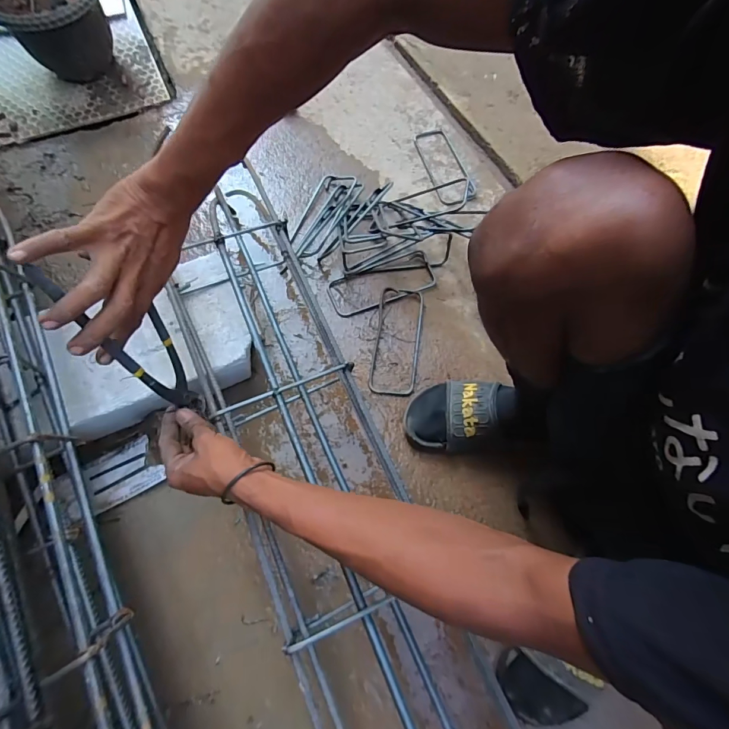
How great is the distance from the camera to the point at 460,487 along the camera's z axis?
22.66 inches

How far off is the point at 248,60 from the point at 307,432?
45.7cm

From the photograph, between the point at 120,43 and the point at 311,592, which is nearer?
the point at 311,592

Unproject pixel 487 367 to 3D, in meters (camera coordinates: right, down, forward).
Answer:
(0.204, 0.005, 0.638)

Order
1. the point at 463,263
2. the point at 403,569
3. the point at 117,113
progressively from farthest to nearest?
the point at 117,113, the point at 463,263, the point at 403,569

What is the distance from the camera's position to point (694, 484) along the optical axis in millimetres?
241

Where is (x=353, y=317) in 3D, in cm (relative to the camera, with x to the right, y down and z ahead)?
(-1.9, -8.1, 66.3)

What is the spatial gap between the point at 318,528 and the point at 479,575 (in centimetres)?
13.4

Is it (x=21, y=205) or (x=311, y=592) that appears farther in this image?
(x=21, y=205)

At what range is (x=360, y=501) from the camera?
1.135 ft

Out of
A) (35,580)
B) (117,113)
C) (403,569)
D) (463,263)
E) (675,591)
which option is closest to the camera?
(675,591)

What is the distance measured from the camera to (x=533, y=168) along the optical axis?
2.581 feet

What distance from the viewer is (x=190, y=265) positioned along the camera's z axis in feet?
1.960

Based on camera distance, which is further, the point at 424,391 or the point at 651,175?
the point at 424,391

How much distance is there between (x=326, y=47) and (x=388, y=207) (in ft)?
1.583

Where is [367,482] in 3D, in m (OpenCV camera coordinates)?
(0.005, 0.175, 0.565)

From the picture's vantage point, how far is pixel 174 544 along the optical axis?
21.24 inches

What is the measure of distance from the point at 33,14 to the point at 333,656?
3.759 ft

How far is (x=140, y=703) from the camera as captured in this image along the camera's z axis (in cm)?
35.1

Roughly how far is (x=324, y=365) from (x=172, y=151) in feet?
1.246

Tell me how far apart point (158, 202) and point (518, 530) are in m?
0.594

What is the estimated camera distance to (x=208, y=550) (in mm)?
537

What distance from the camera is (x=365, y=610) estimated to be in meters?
0.394
